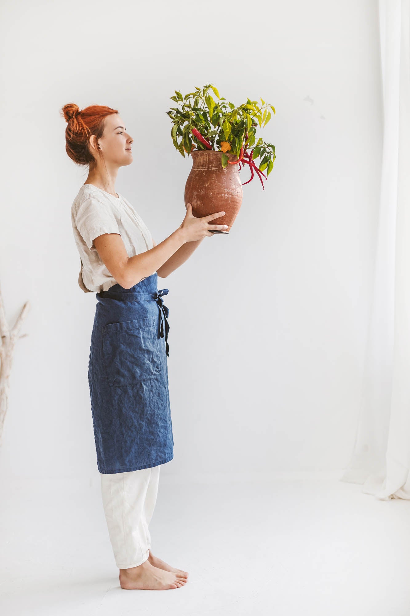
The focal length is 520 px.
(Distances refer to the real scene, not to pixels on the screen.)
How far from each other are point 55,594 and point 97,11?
2.33 metres

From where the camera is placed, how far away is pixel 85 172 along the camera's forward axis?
2.28m

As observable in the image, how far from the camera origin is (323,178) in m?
2.45

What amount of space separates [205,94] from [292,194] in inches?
34.2

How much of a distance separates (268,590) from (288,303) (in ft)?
4.16

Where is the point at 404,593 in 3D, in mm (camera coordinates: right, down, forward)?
(601, 859, 1556)

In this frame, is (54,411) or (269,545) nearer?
(269,545)

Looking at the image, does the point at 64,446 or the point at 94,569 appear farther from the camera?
the point at 64,446

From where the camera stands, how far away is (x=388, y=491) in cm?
224

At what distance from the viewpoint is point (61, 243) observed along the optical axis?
2.39 m

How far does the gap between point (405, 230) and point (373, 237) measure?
0.79 feet

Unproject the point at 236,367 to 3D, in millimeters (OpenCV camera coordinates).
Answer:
(153, 283, 2473)

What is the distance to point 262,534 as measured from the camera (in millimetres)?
1963

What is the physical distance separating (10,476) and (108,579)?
3.16ft

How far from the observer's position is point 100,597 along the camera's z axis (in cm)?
159

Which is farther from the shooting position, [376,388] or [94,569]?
[376,388]

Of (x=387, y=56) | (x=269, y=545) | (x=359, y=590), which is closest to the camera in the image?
(x=359, y=590)

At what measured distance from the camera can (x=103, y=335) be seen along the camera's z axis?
1.60 metres

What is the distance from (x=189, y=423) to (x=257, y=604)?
3.34 ft

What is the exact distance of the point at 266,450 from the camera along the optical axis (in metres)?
2.50

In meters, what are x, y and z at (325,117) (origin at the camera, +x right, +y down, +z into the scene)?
(0.57, -0.89, 2.43)

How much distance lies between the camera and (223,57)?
92.7 inches

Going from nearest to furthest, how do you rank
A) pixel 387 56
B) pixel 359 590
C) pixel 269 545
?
pixel 359 590 < pixel 269 545 < pixel 387 56
